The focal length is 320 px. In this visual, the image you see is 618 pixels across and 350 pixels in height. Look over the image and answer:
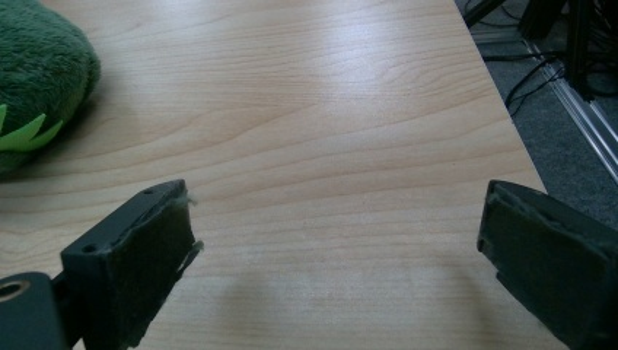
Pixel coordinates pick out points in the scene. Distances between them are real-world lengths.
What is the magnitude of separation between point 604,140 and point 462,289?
44.89 inches

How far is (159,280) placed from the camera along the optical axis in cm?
7.3

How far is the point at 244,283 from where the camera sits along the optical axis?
110 millimetres

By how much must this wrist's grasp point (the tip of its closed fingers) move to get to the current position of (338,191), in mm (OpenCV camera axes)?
(3, 0, 16)

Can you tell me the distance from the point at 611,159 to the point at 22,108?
1.21 metres

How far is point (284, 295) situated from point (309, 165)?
0.06m

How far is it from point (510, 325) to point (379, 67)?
131 millimetres

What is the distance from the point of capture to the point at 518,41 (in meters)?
1.17

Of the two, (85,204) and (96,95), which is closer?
(85,204)

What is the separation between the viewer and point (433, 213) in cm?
11.8

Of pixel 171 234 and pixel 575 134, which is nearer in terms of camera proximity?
pixel 171 234

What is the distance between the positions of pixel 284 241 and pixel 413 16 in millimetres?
165

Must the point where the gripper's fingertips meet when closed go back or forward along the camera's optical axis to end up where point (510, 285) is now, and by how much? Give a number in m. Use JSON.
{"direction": "back", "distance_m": 0.034}

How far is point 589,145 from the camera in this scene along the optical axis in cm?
90.2

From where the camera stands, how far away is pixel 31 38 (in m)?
0.14

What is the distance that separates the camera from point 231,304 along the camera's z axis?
10.7 centimetres

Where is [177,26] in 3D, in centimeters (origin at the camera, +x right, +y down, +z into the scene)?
(-9.2, -10.3, 22.0)

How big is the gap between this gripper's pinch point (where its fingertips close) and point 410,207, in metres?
0.03

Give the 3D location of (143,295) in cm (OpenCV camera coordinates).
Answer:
(-3.5, 2.5, 6.6)

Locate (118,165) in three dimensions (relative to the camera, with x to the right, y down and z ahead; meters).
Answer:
(-0.089, -0.004, 0.148)

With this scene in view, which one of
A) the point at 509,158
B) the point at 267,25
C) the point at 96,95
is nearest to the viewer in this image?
the point at 509,158

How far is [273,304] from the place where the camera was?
0.346 feet

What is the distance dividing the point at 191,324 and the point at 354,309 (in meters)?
0.05

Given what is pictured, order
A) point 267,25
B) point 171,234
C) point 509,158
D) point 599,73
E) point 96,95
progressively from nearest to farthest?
point 171,234 → point 509,158 → point 96,95 → point 267,25 → point 599,73

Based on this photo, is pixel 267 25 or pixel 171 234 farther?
pixel 267 25

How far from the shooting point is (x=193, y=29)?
216mm

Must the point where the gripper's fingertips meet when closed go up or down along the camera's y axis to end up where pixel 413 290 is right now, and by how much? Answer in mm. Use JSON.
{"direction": "down", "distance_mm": 31}
